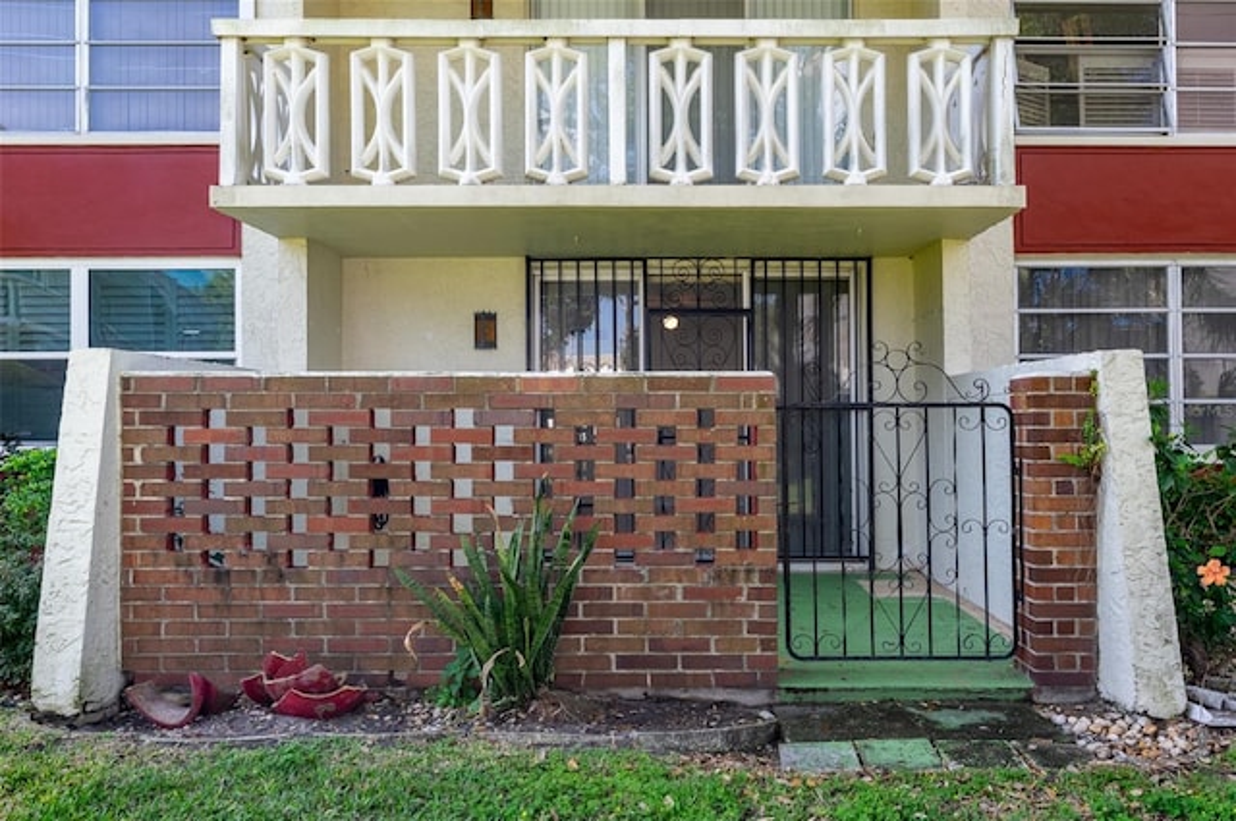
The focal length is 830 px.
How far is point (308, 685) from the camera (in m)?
4.102
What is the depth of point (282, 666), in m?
4.188
